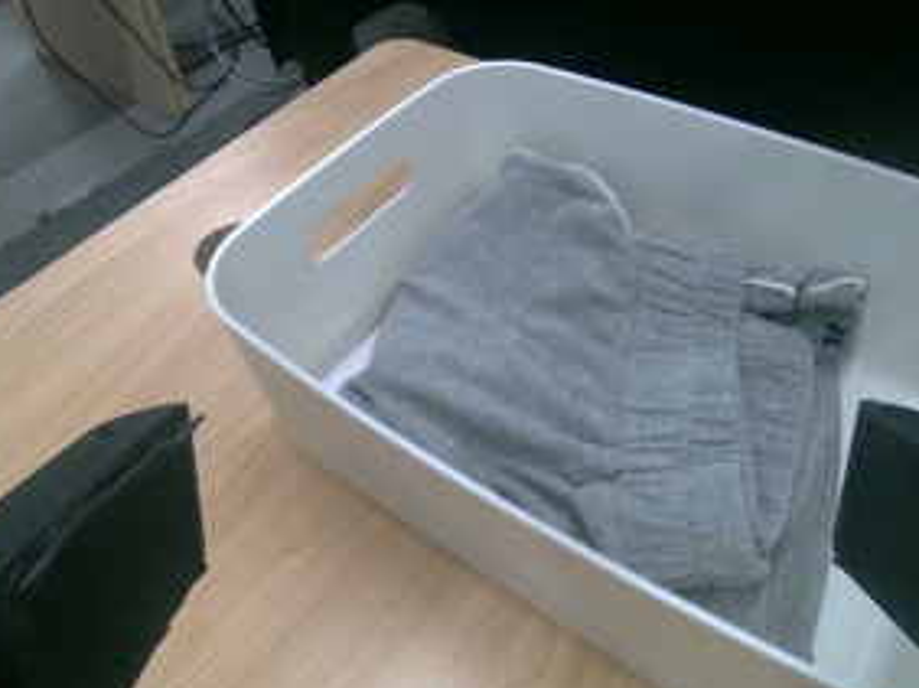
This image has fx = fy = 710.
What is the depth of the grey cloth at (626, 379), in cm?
30.3
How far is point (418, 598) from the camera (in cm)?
27.4
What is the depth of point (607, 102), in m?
0.32
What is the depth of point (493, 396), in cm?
28.1
